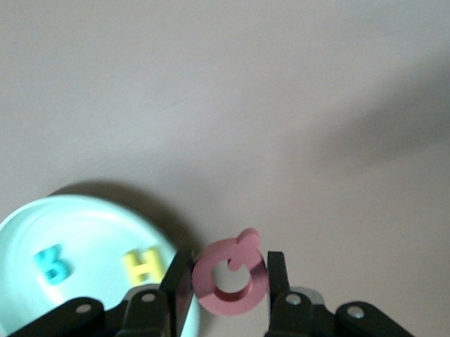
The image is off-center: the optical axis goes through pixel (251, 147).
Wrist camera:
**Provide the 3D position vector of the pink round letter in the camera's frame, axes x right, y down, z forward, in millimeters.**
(-5, 44, 149)

